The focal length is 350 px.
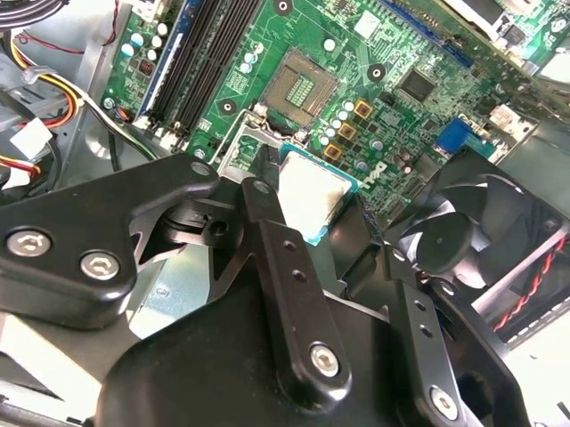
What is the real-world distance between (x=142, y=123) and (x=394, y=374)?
0.733 feet

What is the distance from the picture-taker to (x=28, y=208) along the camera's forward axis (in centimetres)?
6.8

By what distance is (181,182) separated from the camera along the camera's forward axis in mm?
97

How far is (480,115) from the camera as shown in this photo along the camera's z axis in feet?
0.811

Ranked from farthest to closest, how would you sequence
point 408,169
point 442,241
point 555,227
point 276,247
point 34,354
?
1. point 408,169
2. point 442,241
3. point 555,227
4. point 276,247
5. point 34,354

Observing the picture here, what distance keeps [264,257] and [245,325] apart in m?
0.017

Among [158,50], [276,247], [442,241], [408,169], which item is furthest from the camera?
[408,169]

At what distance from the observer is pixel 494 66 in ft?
0.619

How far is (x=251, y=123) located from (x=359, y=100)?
0.256 feet

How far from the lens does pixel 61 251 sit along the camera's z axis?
2.49 inches

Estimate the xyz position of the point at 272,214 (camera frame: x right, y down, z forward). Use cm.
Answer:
(-0.3, 0.1, 10.1)

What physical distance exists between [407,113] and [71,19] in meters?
0.242

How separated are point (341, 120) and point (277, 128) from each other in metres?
0.047

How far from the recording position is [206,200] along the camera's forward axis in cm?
10.3

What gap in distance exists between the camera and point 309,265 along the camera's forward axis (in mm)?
85

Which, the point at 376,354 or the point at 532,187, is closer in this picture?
the point at 376,354

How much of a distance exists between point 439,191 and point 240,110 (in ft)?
0.478

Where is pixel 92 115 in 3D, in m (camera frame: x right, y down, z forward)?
(-0.147, -0.074, 0.267)

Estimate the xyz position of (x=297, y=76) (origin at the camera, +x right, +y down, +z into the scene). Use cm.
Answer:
(0.9, -9.2, 24.0)

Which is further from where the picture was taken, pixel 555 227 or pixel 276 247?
pixel 555 227

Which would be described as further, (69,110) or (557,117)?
(69,110)

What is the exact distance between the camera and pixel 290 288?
0.246 feet

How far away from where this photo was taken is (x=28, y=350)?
2.41 inches
